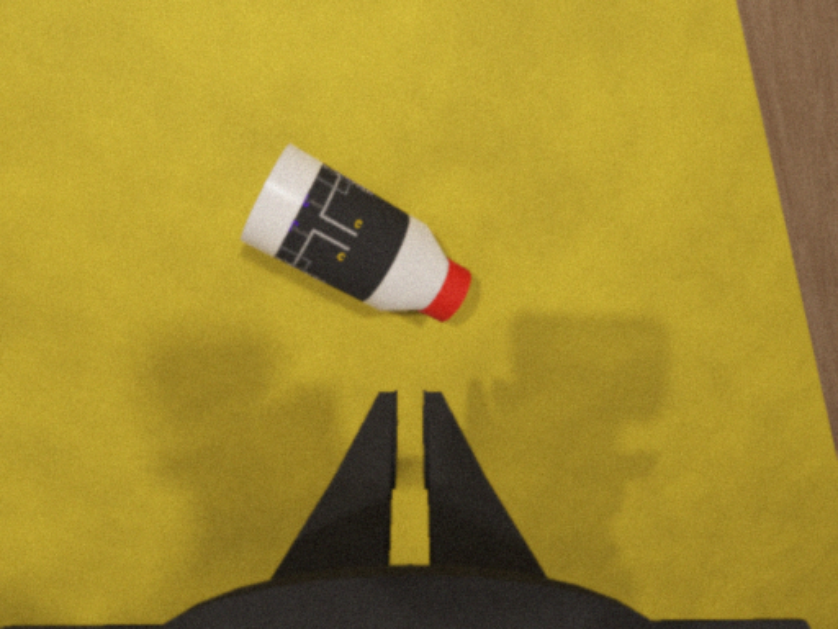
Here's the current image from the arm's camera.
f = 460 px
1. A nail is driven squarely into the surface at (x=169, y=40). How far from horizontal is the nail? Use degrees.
90
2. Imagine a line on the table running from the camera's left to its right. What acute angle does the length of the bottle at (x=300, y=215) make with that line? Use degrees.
32
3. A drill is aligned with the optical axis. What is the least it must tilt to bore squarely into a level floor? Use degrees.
24
